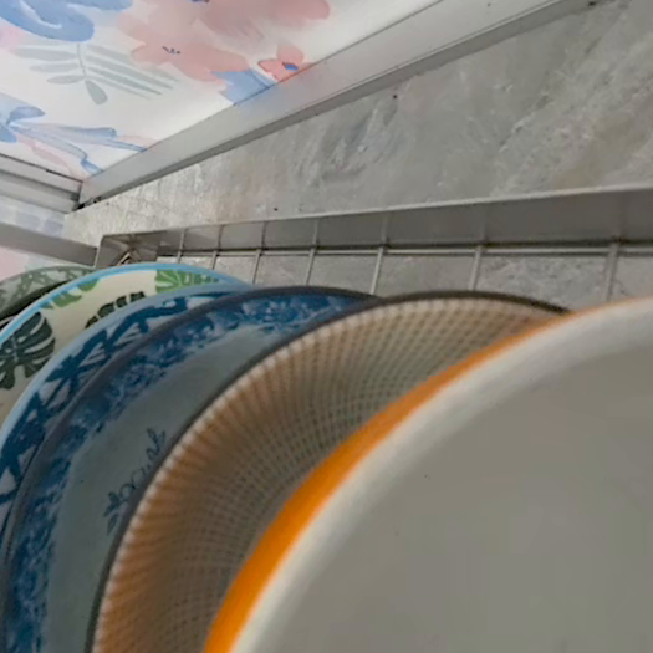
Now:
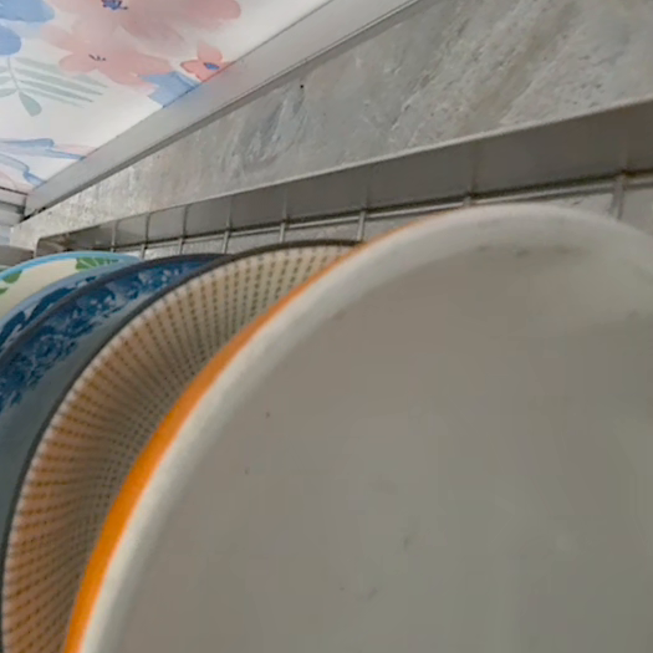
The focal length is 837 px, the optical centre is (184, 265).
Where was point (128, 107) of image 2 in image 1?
[198, 102]
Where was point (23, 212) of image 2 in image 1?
[77, 199]
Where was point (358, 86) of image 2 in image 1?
[460, 101]
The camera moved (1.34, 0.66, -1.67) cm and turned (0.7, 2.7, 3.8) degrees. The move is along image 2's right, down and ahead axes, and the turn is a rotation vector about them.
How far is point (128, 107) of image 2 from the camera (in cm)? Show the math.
In image 1: (198, 102)
Lens distortion: small, but non-square pixels can throw off triangulation
Depth by eye: about 55.0 cm
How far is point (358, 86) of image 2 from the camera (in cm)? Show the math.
In image 1: (460, 101)
Lens distortion: small, but non-square pixels can throw off triangulation
Depth by eye: about 31.0 cm
